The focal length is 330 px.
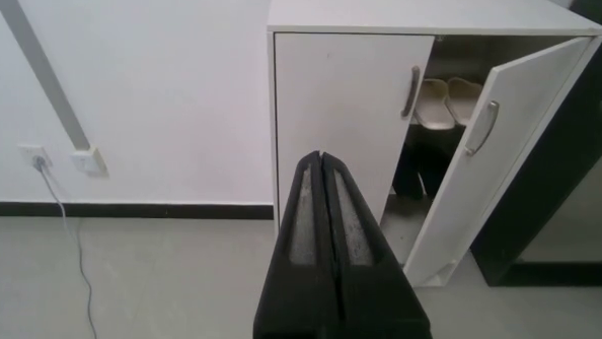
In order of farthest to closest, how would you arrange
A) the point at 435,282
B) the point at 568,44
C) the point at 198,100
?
the point at 435,282
the point at 198,100
the point at 568,44

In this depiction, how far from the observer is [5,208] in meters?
1.191

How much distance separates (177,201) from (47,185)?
442 millimetres

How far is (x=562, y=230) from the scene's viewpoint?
37.51 inches

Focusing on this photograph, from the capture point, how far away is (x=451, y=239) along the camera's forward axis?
33.86 inches

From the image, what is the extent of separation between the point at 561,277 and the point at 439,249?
594 millimetres

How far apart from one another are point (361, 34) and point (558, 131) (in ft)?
2.041

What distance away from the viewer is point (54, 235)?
3.843 ft

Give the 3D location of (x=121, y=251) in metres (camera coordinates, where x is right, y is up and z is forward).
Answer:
(-0.633, -0.287, 1.140)

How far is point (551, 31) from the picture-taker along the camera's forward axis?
544mm

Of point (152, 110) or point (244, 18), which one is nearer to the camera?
point (244, 18)

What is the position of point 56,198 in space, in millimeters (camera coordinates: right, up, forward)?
(-880, -104, 1160)

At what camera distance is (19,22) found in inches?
30.43

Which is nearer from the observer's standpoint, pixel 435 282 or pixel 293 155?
pixel 293 155

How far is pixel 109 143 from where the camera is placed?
40.16 inches

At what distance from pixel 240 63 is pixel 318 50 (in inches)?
14.94

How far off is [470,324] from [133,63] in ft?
4.100

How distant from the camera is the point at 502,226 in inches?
40.22

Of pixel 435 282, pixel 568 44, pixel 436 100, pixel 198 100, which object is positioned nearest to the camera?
pixel 568 44

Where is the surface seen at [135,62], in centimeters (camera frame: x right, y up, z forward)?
(-43.1, 27.8, 85.4)

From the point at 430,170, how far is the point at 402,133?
31.5 centimetres

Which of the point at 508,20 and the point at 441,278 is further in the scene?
the point at 441,278

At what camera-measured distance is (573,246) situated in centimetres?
102.2
